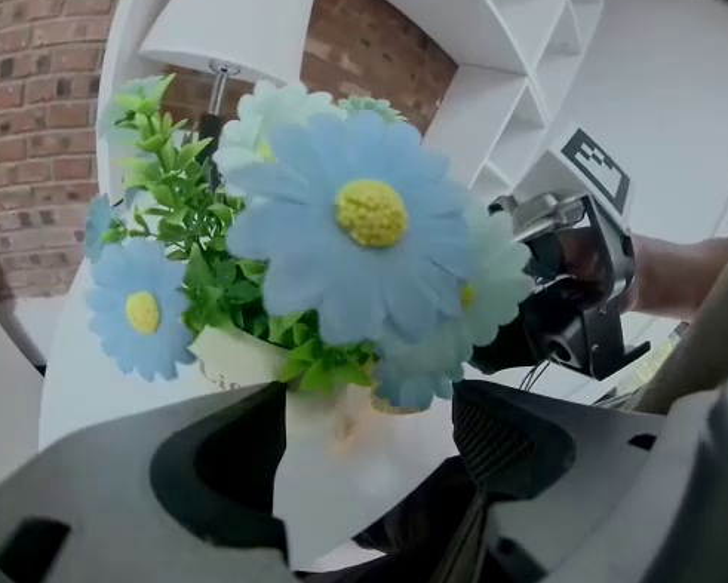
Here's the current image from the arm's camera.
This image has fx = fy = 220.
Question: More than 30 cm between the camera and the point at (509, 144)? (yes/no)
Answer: Yes

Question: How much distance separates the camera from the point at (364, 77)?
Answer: Looking through the camera, the point at (364, 77) is about 46 cm away.

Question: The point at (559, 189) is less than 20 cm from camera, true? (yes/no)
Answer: Yes

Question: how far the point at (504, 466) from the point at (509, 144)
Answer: The point at (509, 144) lies at a distance from the point at (504, 466) of about 93 cm.

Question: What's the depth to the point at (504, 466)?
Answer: The picture puts the point at (504, 466) at a depth of 5 cm.

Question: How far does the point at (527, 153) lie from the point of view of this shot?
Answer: Looking through the camera, the point at (527, 153) is about 59 cm away.

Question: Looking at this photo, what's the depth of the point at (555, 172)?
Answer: The picture puts the point at (555, 172) at a depth of 9 cm.

